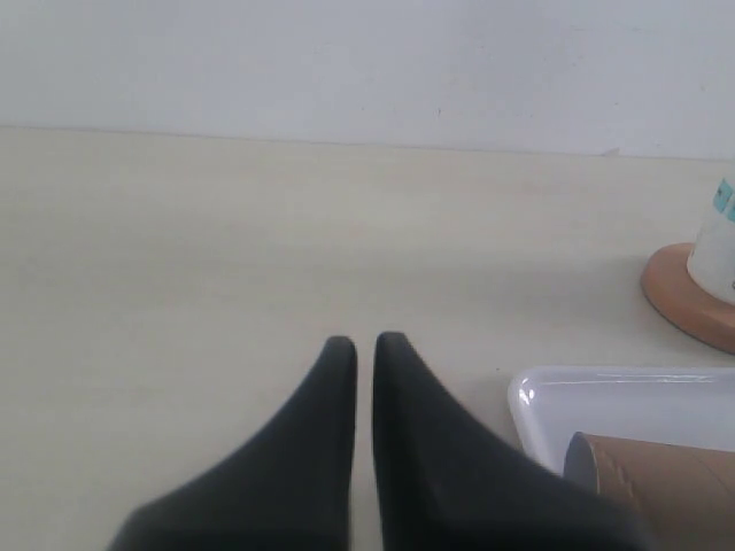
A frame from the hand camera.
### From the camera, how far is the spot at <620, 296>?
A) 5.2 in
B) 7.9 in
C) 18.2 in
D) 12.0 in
C)

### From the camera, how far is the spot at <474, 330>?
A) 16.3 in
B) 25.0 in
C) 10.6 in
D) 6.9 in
A)

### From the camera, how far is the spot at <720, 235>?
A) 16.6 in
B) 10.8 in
A)

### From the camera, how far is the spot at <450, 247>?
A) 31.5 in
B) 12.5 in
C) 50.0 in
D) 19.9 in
D)

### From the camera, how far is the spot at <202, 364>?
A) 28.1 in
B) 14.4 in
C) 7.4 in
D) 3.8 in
B)

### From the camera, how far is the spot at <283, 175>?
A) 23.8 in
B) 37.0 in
A)

